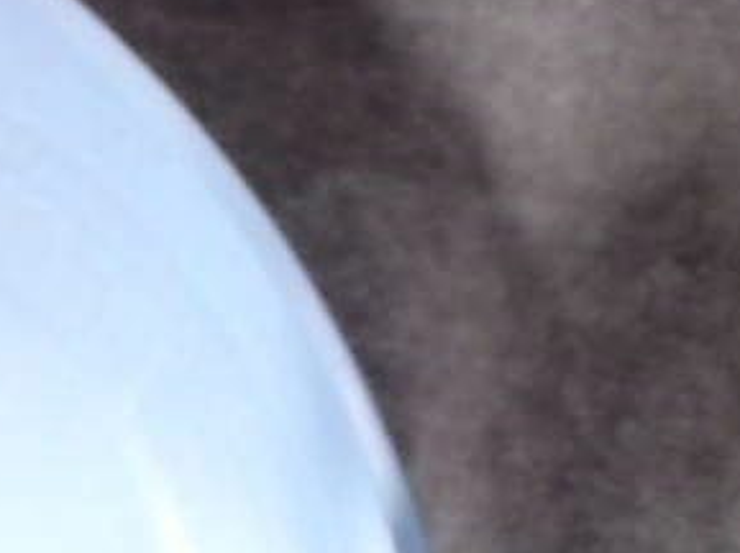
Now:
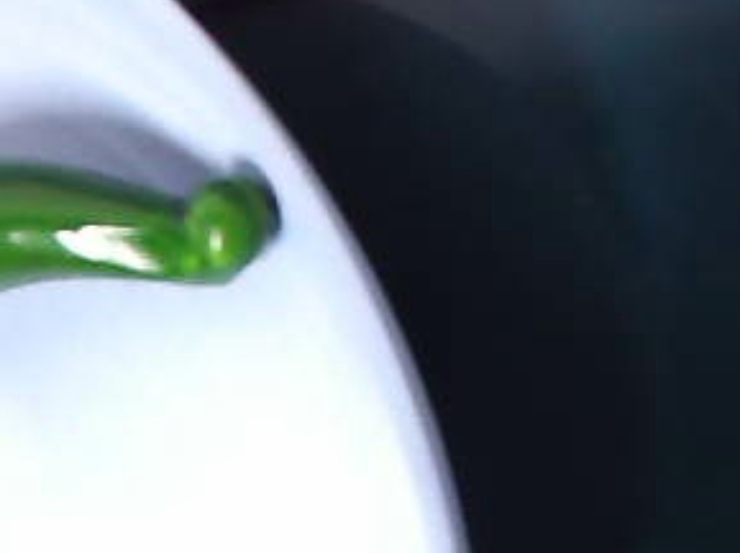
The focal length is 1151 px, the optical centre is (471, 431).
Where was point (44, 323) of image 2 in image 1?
out of view
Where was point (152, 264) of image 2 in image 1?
out of view
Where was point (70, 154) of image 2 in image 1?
out of view
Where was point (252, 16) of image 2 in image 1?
out of view
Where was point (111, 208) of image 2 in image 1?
out of view
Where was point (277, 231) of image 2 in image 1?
out of view
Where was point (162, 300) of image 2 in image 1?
out of view
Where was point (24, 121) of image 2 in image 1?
out of view
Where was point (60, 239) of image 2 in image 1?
out of view
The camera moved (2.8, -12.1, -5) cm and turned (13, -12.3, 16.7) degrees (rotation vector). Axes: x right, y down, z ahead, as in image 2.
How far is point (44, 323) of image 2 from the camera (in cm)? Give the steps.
In image 1: out of view, so can't triangulate
Depth ≈ 16.9 cm
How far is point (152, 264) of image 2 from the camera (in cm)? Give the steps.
In image 1: out of view, so can't triangulate
Depth ≈ 14.4 cm
